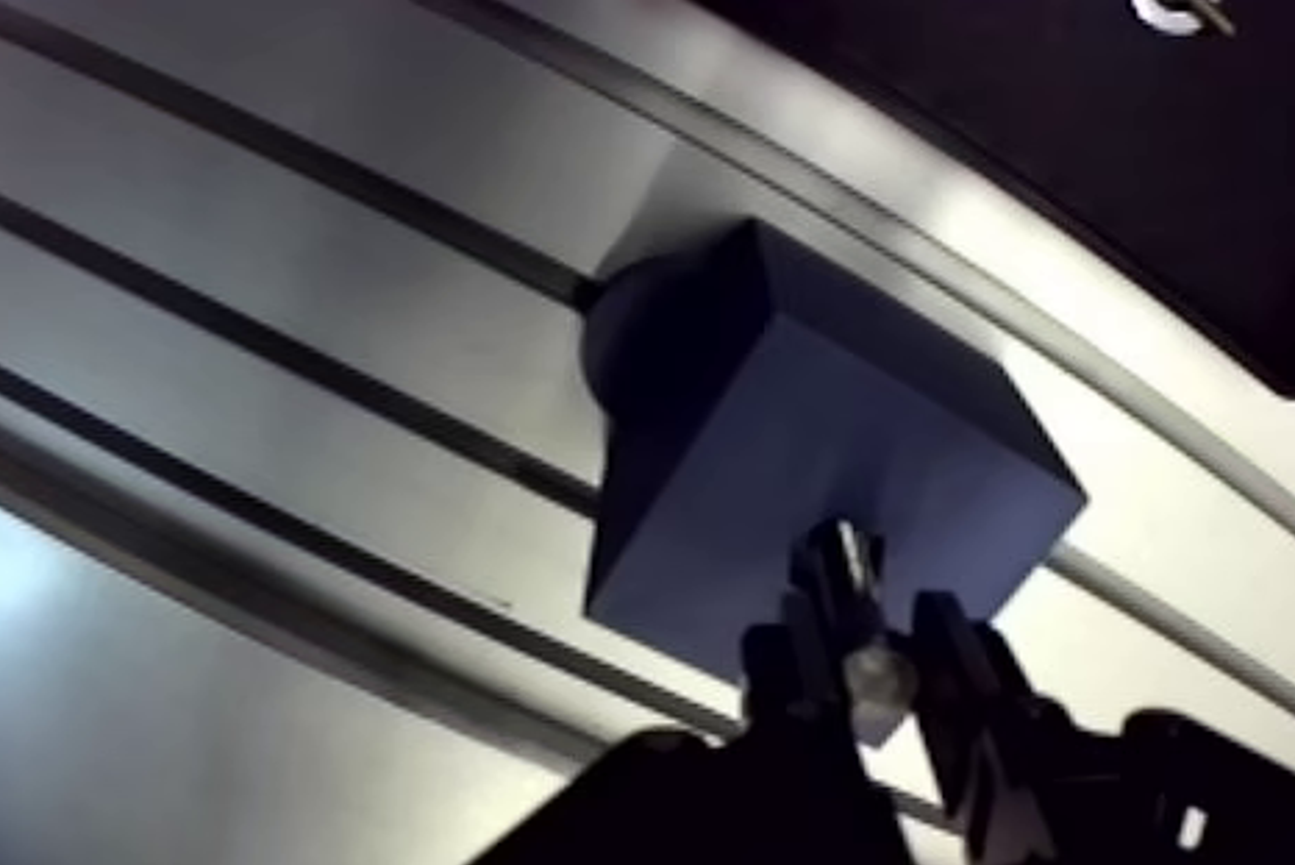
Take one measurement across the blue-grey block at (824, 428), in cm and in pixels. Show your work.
Real size ≈ 9.2 cm
Edge pixels: (604, 483), (1006, 384)
Size in the image = √((1006 − 604)² + (483 − 384)²) = 414 px
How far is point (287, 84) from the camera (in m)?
0.223
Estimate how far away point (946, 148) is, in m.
0.215
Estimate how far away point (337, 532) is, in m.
0.286
